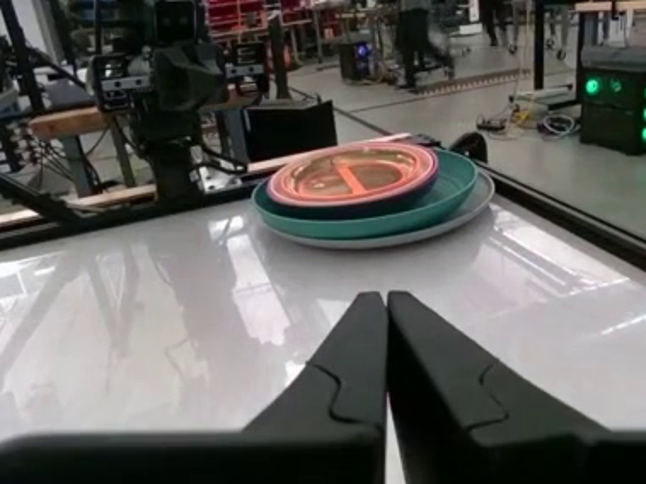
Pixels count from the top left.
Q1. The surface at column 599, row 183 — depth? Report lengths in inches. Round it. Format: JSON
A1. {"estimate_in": 115}

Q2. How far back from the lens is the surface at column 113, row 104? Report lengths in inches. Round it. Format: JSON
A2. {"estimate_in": 21}

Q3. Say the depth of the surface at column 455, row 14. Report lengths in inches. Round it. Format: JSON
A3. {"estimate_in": 203}

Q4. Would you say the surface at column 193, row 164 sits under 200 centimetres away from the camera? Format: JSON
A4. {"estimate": true}

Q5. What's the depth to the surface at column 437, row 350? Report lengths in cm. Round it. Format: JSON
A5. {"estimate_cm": 8}

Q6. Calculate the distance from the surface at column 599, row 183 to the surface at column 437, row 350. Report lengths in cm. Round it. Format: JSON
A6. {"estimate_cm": 321}

